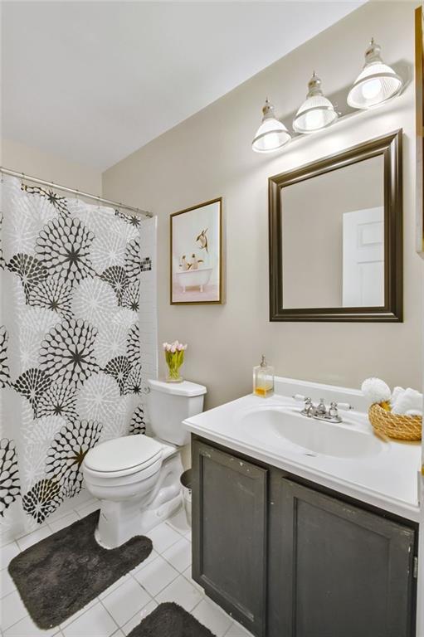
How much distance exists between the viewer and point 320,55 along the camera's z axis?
131cm

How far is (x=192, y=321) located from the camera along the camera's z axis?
1.88m

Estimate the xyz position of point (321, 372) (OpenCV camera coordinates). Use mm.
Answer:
(499, 247, 1336)

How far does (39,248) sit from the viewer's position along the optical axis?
1609mm

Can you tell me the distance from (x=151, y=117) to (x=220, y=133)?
51 centimetres

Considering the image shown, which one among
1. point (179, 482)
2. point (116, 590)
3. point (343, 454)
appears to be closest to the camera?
point (343, 454)

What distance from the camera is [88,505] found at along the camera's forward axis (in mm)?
1862

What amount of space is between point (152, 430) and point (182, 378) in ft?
1.30

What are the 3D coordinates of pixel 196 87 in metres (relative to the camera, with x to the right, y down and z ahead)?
(-0.09, -1.28, 1.62)

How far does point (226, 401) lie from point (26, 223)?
1456 mm

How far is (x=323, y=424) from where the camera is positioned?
3.78 feet

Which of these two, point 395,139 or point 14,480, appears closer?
point 395,139

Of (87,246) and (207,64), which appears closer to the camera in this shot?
(207,64)

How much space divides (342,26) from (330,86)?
0.76 feet

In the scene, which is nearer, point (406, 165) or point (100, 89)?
point (406, 165)

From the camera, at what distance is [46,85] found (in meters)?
1.60

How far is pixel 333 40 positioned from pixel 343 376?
1.45 meters

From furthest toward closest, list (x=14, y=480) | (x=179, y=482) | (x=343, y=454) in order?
(x=179, y=482) > (x=14, y=480) > (x=343, y=454)

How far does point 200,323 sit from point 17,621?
4.99 feet

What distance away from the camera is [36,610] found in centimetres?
120

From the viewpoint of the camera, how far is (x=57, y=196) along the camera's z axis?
5.50 feet

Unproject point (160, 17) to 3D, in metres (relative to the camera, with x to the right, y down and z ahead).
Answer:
(-0.22, -1.28, 1.24)

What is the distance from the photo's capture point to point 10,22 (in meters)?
1.27
